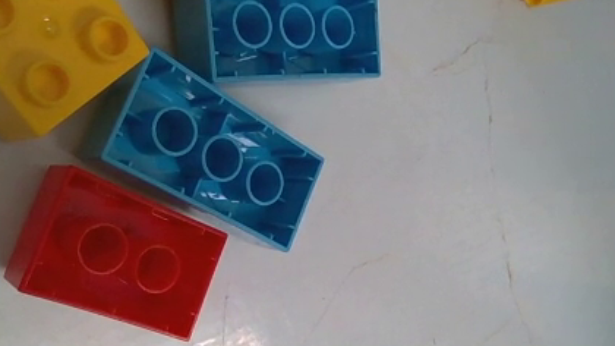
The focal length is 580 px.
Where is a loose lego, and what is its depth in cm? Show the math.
Location: (218, 162)
Edge pixels: (183, 201), (231, 99)
Span in pixels = √((231 − 183)² + (201 − 99)²) = 113 px
Physical span ≈ 3.1 cm
Distance from the camera = focal length × physical span / span in pixels = 580 × 3.1 / 113 = 15.9 cm
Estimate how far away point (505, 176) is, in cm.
27.3
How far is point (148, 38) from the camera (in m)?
0.166
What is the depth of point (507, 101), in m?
0.268
